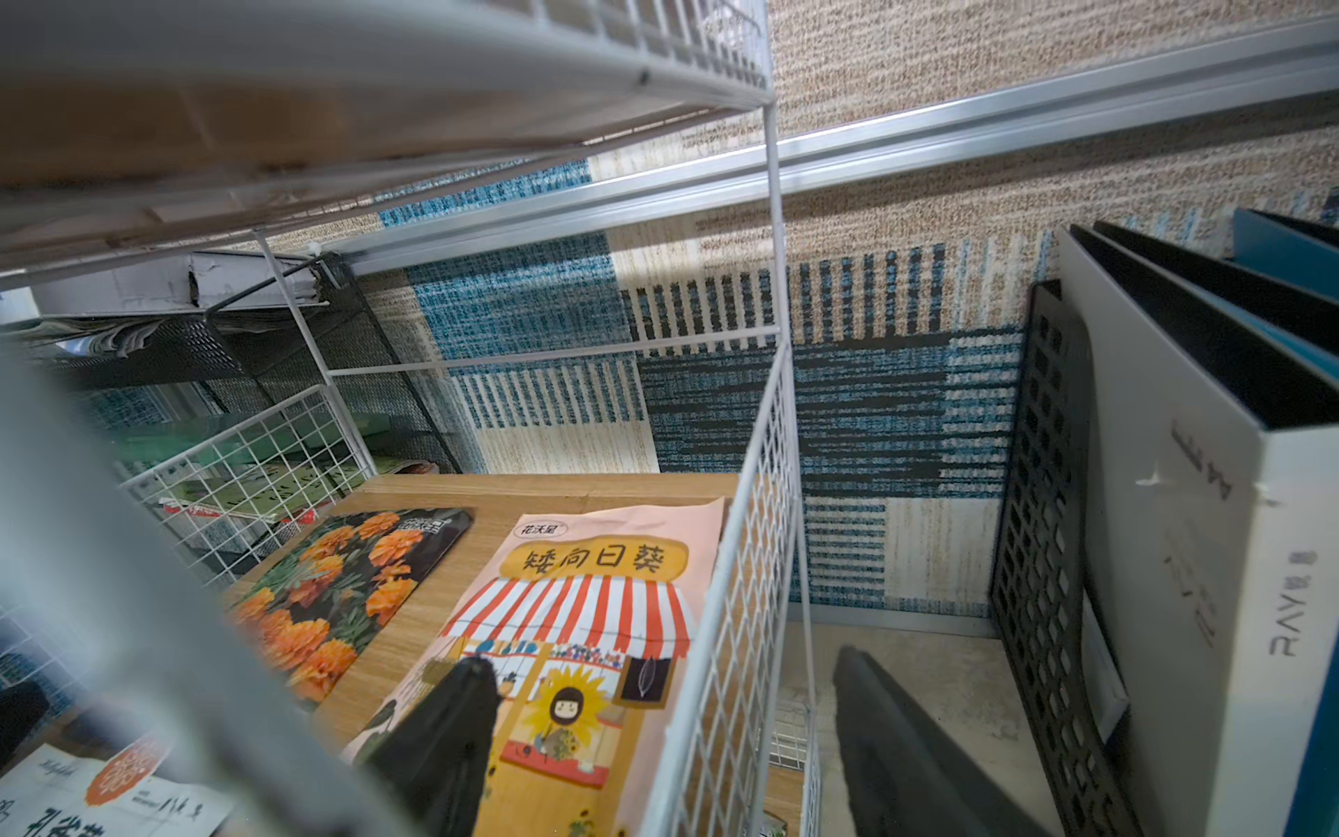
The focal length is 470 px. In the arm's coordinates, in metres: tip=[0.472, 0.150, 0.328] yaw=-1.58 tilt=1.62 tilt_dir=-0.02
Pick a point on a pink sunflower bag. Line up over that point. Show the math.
Pink sunflower bag: pixel (593, 615)
Where the gripper would land: (702, 831)
Gap right in the picture ≈ -0.036 m
Gap up in the picture ≈ 0.069 m
Picture right, in the arm's axes = (cos(yaw), sin(yaw)) = (cos(-1.58), sin(-1.58)) = (-0.009, -1.000)
Picture up, in the arm's axes = (-sin(yaw), cos(yaw)) = (1.000, -0.009)
Move = gap right × picture right + gap up × picture up = -0.036 × (-0.009, -1.000) + 0.069 × (1.000, -0.009) = (0.069, 0.035) m
Goal = tip + move = (0.472, 0.150) + (0.069, 0.035) = (0.541, 0.185) m
Length of the move = √(0.069² + 0.035²) = 0.077 m
Lined up already (within 0.02 m)? 0.077 ≥ 0.02, so no
